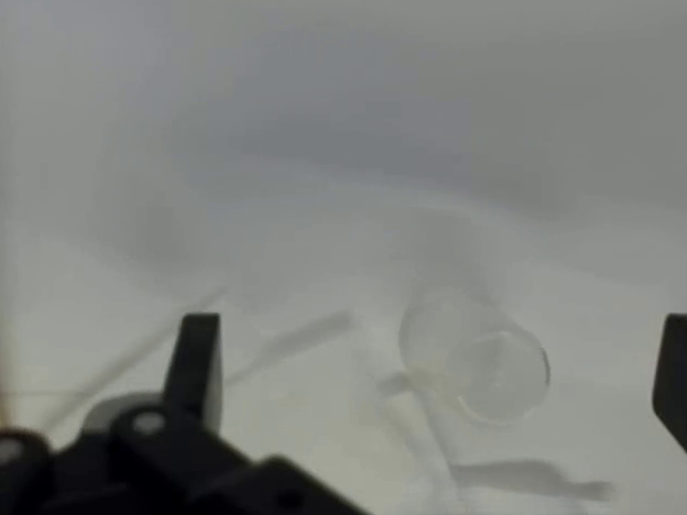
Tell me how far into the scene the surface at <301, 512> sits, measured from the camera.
about 3.5 inches

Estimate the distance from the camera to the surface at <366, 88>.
about 7.2 inches

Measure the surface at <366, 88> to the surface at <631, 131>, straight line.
about 2.5 inches

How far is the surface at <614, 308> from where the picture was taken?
about 8.0 inches

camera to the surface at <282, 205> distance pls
about 7.3 inches

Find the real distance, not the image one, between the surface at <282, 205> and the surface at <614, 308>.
about 3.4 inches

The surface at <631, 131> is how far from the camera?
about 7.7 inches

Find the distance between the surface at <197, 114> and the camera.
about 7.0 inches

